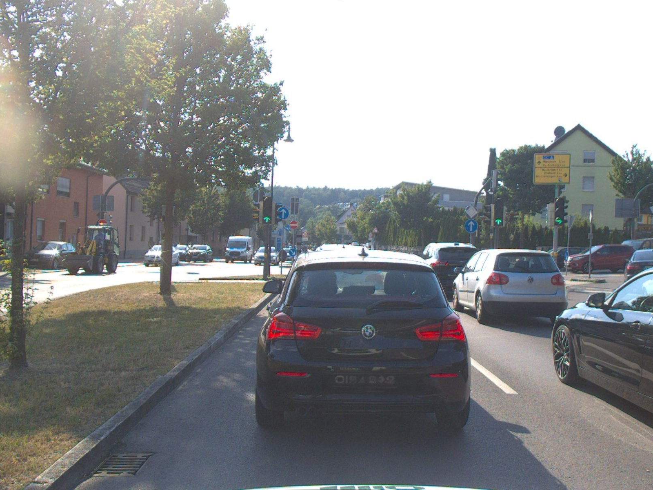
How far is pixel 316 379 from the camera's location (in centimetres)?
488

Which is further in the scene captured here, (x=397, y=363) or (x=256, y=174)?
(x=256, y=174)

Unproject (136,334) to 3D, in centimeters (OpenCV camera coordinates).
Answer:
(-290, 130, 1011)

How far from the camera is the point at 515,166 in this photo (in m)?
53.0

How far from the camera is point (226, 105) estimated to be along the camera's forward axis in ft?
50.1

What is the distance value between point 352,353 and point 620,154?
60607 mm

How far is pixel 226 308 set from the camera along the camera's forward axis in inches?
562

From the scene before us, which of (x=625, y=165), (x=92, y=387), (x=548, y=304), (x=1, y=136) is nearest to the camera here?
(x=1, y=136)

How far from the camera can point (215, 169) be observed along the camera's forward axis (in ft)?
59.5

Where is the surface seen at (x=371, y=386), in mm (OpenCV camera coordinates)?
(324, 973, 4762)

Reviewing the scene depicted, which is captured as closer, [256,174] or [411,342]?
[411,342]

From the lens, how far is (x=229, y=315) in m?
12.9

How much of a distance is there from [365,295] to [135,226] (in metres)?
61.5

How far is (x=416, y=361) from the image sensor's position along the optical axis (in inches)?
188

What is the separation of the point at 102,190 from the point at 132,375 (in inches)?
2061

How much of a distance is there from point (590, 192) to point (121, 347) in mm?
67046

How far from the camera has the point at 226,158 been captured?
15956 mm

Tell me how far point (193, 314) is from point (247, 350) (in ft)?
12.2

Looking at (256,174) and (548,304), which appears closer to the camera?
(548,304)

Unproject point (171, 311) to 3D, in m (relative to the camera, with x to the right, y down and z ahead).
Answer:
(-3.21, 1.31, 13.71)

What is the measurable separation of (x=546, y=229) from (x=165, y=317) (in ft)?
161

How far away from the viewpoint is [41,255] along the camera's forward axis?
36.0 metres

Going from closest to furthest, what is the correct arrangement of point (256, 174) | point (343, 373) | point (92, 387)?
point (343, 373) < point (92, 387) < point (256, 174)
